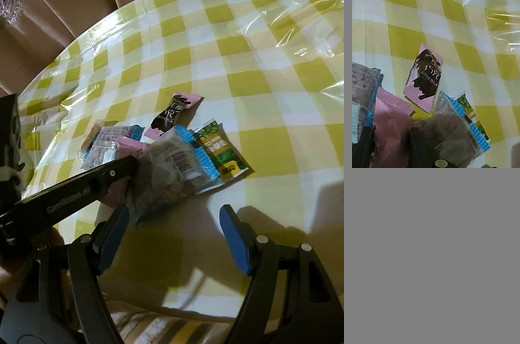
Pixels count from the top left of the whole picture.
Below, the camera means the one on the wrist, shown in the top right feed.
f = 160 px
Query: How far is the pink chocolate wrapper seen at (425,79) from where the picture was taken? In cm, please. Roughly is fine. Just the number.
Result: 17
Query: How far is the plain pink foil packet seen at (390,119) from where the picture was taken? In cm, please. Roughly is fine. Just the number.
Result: 11
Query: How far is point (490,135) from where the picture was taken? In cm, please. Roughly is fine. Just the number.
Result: 21
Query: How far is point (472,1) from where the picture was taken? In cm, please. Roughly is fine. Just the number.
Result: 34
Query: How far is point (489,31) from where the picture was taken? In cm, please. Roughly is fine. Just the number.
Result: 34
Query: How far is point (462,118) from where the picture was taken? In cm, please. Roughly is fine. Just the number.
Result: 15
